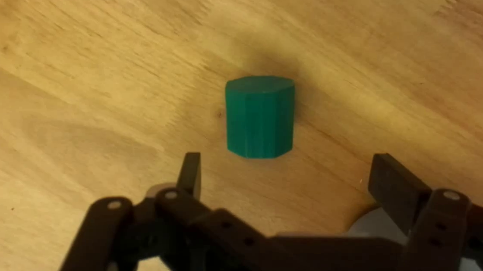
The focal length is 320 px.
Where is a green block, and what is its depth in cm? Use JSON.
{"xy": [259, 94], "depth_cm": 16.0}
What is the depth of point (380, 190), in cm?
15.0
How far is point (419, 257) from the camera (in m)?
0.076
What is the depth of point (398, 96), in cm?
19.2
